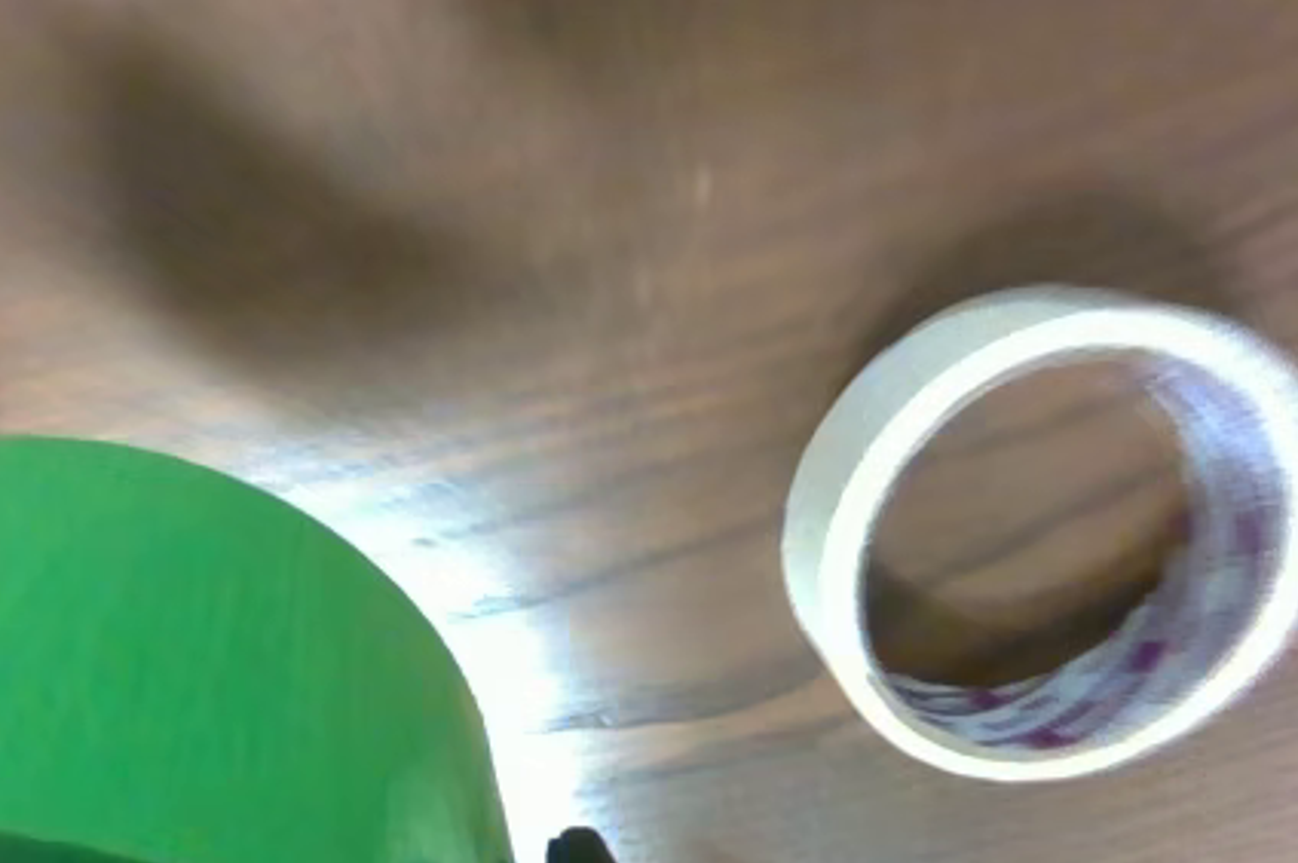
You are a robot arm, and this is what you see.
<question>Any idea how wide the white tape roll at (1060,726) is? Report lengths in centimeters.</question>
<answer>11.0 centimeters</answer>
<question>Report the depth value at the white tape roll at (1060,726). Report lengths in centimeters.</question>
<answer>20.1 centimeters</answer>
